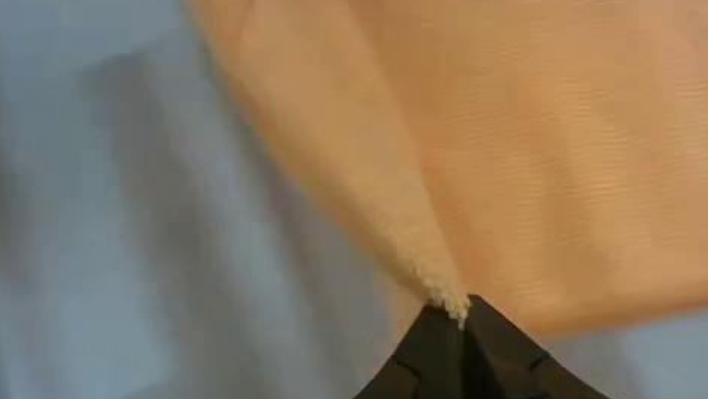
The distance between the camera and the spot at pixel (x=215, y=213) comes out to 16.6 cm.
The spot at pixel (x=273, y=11) has a depth from the camera of 16.4 cm.
The spot at pixel (x=580, y=198) is at a depth of 15.0 cm.
Of the spot at pixel (x=302, y=327) and the spot at pixel (x=219, y=92), the camera is closer to the spot at pixel (x=302, y=327).
